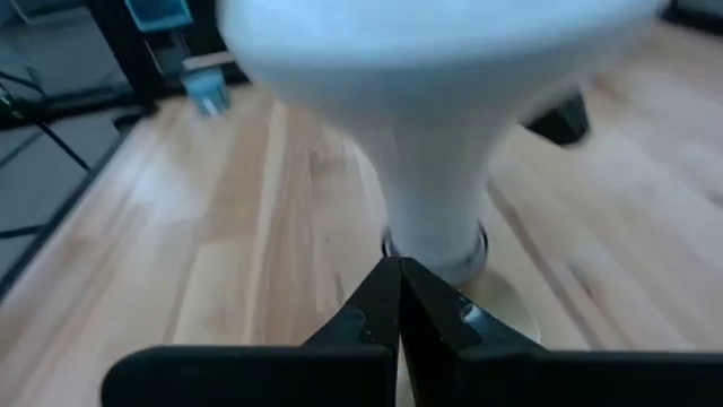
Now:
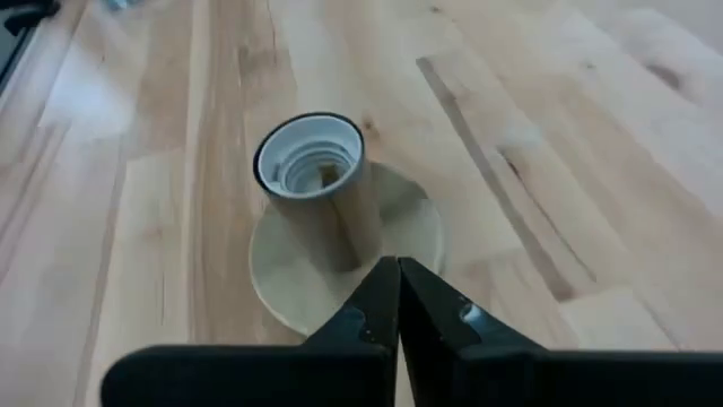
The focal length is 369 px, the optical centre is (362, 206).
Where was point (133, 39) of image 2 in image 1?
[217, 139]
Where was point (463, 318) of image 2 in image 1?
on the gripper
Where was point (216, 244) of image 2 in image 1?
[279, 336]
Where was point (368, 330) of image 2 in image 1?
on the gripper
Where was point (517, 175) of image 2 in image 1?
[591, 297]
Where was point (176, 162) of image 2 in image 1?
[246, 250]
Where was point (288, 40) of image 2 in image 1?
[355, 150]
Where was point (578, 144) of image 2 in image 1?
[651, 266]
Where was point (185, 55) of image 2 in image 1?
[262, 156]
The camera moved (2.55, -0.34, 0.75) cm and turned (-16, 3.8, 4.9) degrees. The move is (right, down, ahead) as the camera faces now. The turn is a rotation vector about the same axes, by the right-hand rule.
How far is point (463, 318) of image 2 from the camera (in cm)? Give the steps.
In image 1: it moves with the camera, so can't triangulate
Estimated depth ≈ 6.9 cm
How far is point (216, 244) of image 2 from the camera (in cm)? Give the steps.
In image 1: (279, 336)
Lens distortion: small
With the camera's turn undone = (279, 336) rotated by (16, -3.8, -4.9) degrees = (265, 236)
Parallax in x = 265 - 216 = 49 px
Pixels from centre = 265 - 362 = -97 px
Depth = (focal length * move right - pixels from centre * move ahead) / parallax = (369 * 2.55 - (-97) * 0.75) / 49 = (940.95 - (-72.75)) / 49 = 1013.7 / 49 = 20.7 cm
